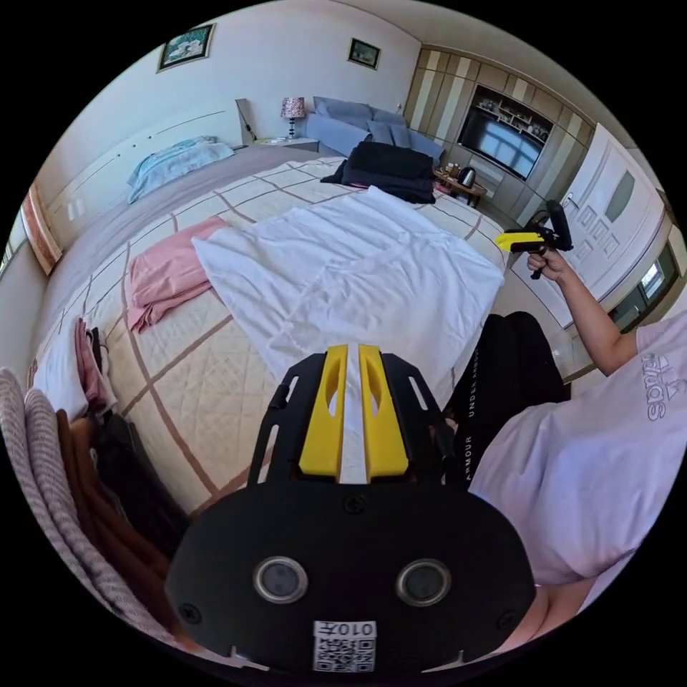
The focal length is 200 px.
Let me know whether the spot at pixel [195, 403] is farther from the camera than 29 cm. Format: JSON
Answer: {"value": false}
How far back is the spot at pixel [330, 182] relative to the spot at pixel [418, 325], as seen by the camera (cm)? Round it. Format: JSON
Answer: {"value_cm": 25}
What's the depth to the spot at pixel [288, 212] (cm)? Round it. Format: JSON
Answer: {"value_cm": 41}
In terms of distance to the camera, which is greater: the spot at pixel [277, 344] or the spot at pixel [409, 413]? Format: JSON
Answer: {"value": "spot at pixel [277, 344]"}
From where this photo was taken, how far away is the spot at pixel [245, 196] (cm)? Round it. Format: JSON
Answer: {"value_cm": 46}
